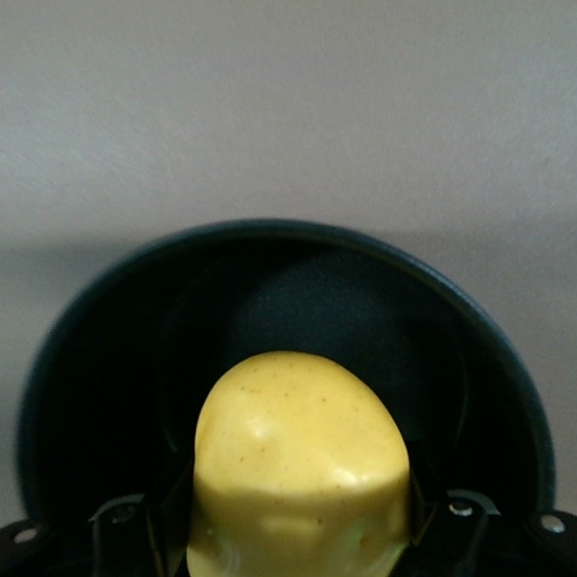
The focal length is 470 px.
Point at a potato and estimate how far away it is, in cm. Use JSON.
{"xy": [301, 452], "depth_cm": 12.9}
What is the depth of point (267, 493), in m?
0.126
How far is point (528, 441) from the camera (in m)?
0.143
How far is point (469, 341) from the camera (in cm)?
20.2
